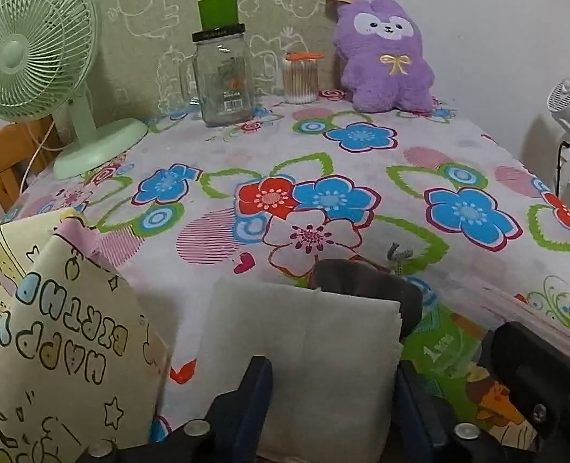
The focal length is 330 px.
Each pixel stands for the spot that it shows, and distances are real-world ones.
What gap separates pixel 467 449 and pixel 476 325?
0.082 meters

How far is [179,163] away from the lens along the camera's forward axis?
0.367 m

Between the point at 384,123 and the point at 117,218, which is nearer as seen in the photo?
the point at 117,218

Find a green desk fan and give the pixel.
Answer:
(34, 58)

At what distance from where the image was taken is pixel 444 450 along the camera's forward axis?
0.191 feet

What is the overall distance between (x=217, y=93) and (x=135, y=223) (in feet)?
0.749

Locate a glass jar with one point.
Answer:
(222, 74)

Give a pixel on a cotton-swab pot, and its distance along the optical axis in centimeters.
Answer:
(302, 77), 47.2 centimeters

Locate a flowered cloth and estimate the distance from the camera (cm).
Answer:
[352, 182], 28.5 cm

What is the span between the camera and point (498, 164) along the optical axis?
30.3 cm

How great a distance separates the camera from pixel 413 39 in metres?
0.416

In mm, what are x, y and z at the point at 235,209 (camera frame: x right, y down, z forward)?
(-41, -19, 272)

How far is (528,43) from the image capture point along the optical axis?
1.549 feet

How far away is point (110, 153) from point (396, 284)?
0.447 m

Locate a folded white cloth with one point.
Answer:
[313, 361]

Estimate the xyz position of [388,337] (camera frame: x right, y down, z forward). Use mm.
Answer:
(34, 35, 104)

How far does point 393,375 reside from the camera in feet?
0.329

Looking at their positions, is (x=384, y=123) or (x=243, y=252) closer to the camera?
(x=243, y=252)

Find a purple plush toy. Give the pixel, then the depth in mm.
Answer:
(387, 56), 408 mm

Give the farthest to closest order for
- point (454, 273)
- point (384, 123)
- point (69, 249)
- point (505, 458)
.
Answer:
point (384, 123) > point (454, 273) > point (69, 249) > point (505, 458)

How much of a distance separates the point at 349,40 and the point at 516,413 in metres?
0.490

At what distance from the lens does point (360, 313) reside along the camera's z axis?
0.362 ft

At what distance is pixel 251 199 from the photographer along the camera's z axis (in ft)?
0.925
